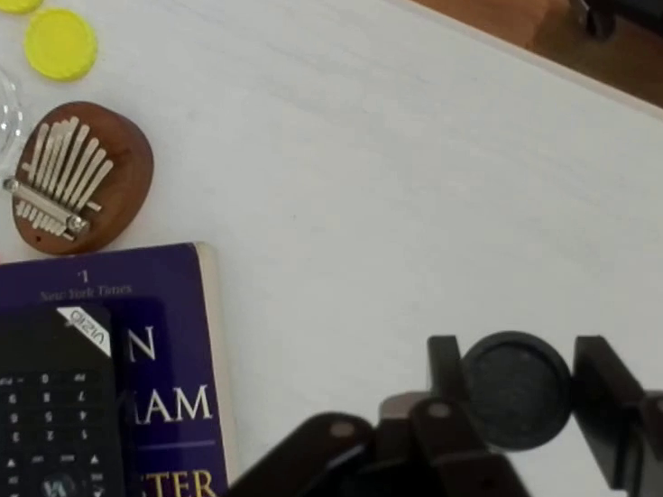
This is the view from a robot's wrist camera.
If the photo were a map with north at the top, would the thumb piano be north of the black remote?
yes

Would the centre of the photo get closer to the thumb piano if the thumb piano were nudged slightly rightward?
yes

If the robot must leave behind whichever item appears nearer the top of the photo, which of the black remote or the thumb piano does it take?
the black remote

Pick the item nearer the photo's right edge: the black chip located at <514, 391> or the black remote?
the black chip

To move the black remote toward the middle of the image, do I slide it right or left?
right

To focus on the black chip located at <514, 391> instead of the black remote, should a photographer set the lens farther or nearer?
nearer

